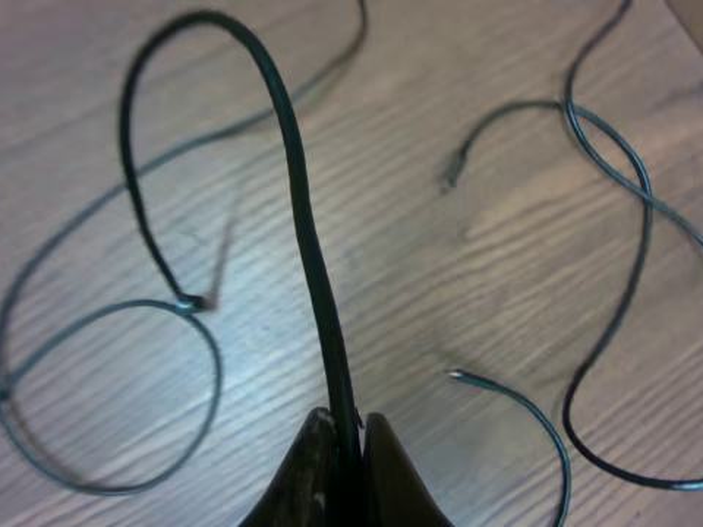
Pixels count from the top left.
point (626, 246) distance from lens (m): 0.345
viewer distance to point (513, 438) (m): 0.321
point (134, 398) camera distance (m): 0.303
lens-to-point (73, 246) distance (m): 0.311
